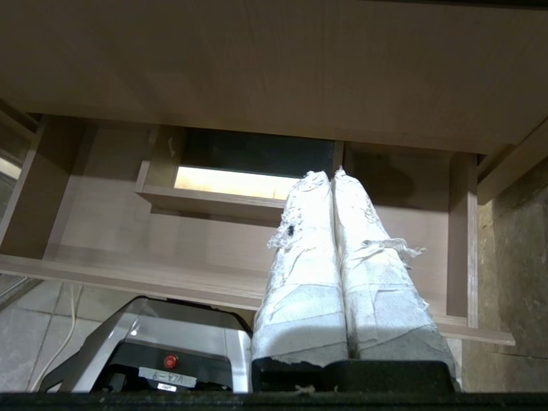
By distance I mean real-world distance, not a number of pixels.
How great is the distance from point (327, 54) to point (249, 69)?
119 millimetres

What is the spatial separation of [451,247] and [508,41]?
18.15 inches

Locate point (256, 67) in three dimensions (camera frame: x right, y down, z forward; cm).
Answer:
(-2.5, -19.5, 52.5)

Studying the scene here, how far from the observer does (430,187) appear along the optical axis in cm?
82.8

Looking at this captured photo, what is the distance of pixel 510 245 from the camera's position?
738 mm

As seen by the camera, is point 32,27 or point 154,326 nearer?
point 32,27

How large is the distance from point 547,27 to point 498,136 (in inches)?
9.45

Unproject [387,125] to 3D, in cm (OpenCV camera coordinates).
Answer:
(19.4, -13.6, 61.3)

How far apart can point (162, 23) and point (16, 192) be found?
55.9 cm

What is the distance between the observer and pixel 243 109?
639mm

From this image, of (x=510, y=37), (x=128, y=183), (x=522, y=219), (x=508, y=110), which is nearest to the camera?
(x=510, y=37)

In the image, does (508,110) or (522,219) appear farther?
(522,219)

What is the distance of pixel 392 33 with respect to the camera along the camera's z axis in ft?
1.390

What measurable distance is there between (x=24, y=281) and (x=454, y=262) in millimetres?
1142

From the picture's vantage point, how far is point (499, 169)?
2.249ft

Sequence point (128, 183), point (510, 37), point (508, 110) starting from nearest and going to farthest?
point (510, 37)
point (508, 110)
point (128, 183)

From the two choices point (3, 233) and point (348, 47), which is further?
point (3, 233)

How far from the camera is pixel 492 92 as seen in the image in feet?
1.613

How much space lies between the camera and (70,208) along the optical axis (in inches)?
35.69

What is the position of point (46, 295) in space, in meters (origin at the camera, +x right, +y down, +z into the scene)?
(-0.655, 0.260, 1.096)

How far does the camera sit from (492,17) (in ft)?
1.241

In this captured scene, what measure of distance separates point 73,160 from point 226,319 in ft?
1.792

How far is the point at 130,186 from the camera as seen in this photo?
2.968ft
